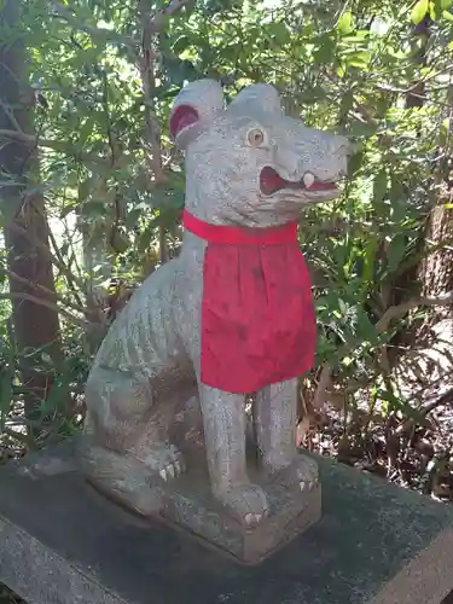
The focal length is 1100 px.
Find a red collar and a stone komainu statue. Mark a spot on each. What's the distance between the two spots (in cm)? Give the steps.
Red collar: at (239, 232), depth ≈ 170.3 cm
Stone komainu statue: at (219, 312), depth ≈ 170.7 cm
Difference across the image ≈ 12.8 cm
Depth difference = 170.7 − 170.3 = 0.4 cm
Straight-line distance = √(difference across the image² + depth difference²) = √(12.8² + 0.4²) = 12.8 cm
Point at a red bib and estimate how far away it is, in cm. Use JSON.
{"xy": [254, 307], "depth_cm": 171.0}
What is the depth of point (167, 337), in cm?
180.8
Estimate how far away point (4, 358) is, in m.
2.461
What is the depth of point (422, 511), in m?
1.922
